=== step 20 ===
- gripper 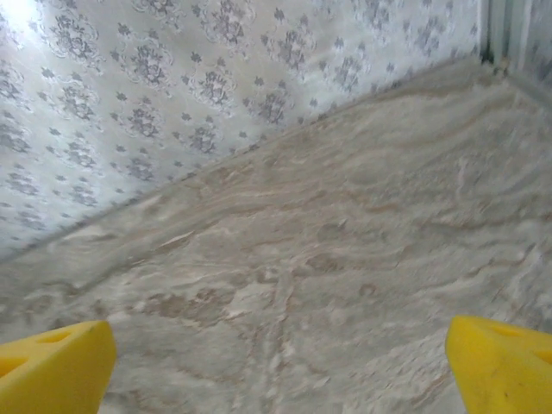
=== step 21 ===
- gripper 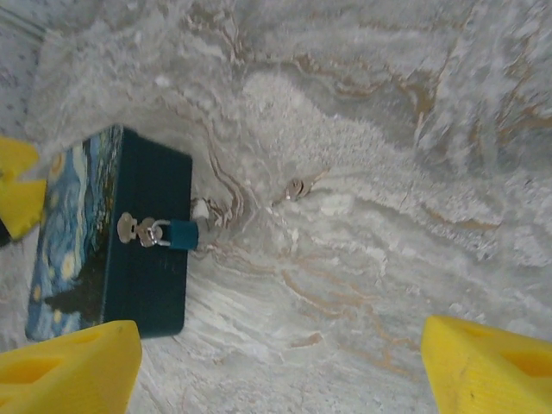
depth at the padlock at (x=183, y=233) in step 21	28.4 cm
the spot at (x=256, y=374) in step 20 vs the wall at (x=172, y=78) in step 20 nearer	the spot at (x=256, y=374) in step 20
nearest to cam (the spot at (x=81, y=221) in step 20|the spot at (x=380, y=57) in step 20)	the spot at (x=380, y=57) in step 20
